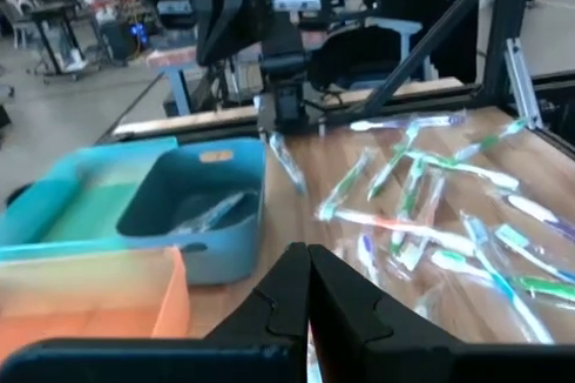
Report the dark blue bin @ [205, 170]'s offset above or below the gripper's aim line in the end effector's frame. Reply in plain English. Shift 8.6 centimeters down.
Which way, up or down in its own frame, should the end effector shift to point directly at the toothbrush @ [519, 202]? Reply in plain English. Move down.
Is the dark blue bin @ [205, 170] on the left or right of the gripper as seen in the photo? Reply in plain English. Left, that's it.
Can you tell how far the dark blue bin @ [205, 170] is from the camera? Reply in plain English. I'd estimate 53.4 centimeters.
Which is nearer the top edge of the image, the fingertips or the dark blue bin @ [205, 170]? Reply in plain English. The dark blue bin @ [205, 170] is nearer the top of the image than the fingertips.
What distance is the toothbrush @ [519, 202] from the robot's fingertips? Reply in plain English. 41.8 centimeters.
